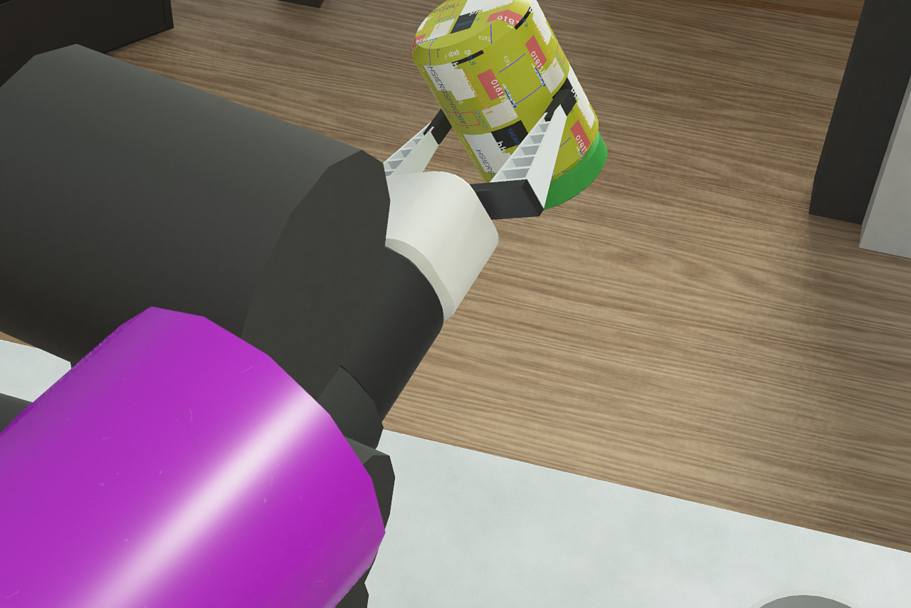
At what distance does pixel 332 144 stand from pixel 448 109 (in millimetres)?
308

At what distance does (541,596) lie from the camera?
893 millimetres

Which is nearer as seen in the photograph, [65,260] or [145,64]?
[65,260]

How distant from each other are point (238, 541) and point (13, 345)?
747mm

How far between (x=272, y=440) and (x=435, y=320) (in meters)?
0.405

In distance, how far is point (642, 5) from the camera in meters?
2.530

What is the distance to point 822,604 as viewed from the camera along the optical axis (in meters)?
0.775

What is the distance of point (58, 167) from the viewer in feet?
1.570

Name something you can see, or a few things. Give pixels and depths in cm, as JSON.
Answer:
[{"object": "jar", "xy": [507, 87], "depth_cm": 77.2}]

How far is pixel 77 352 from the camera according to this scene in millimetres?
499

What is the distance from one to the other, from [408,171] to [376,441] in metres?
0.177

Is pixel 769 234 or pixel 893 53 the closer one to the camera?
pixel 893 53

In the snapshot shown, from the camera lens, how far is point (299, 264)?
0.481m

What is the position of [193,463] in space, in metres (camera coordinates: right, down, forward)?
(-0.051, 0.031, 0.299)

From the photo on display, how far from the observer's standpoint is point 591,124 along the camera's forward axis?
810mm

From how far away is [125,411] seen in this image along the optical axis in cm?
30.4

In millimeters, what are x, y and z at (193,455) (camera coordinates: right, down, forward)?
(-51, 29, 300)
